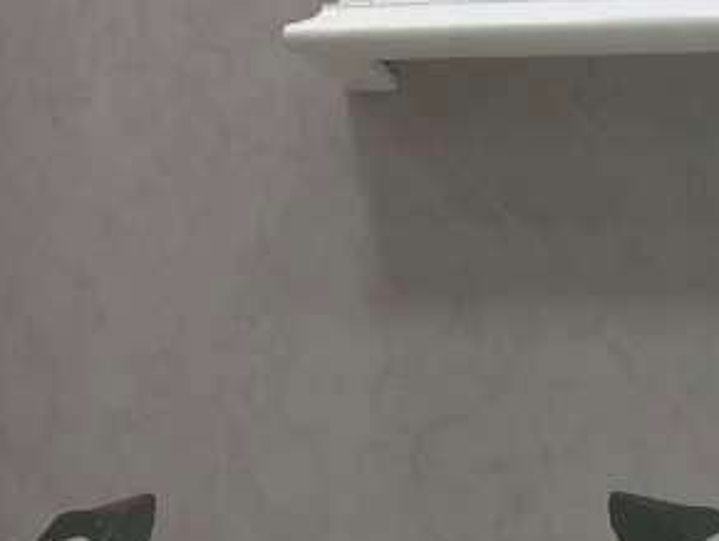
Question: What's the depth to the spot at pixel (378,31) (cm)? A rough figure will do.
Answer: 45 centimetres

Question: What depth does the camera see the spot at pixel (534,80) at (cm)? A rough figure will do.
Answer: 55 centimetres

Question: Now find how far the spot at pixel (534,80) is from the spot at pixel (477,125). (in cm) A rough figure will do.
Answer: 4 centimetres

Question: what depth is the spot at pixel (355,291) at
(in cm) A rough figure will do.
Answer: 58 centimetres

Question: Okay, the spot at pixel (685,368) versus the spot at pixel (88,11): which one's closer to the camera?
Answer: the spot at pixel (685,368)

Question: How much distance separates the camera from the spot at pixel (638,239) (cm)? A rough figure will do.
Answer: 54 centimetres

